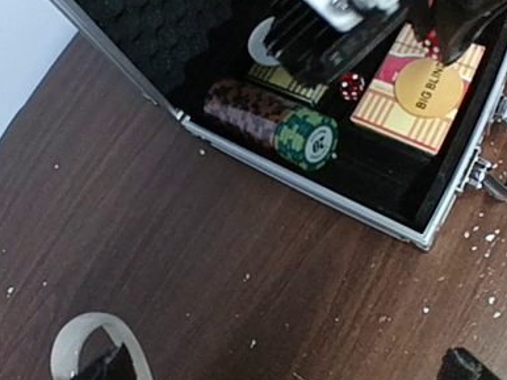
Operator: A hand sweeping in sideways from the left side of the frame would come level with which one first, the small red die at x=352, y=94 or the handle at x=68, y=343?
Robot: the handle
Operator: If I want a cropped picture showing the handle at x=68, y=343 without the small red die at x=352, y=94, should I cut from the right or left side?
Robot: right
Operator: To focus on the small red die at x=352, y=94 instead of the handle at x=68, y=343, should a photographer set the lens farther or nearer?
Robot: farther
